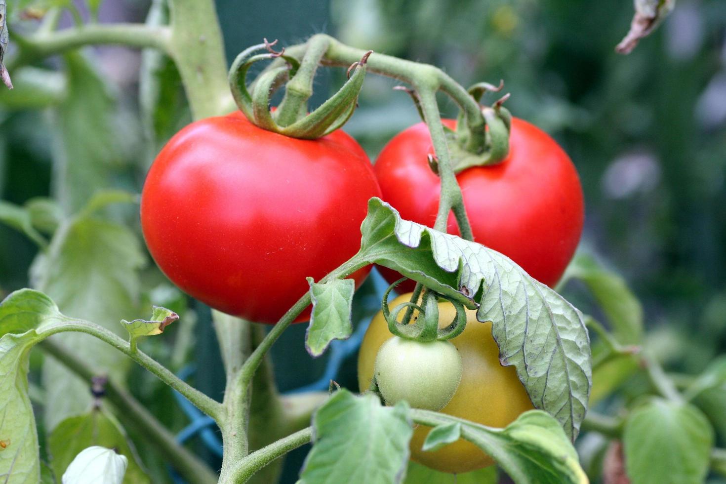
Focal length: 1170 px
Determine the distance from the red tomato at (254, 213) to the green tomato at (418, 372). 7.5 cm
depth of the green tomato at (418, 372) 31.5 cm
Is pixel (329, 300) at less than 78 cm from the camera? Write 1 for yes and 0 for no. 1
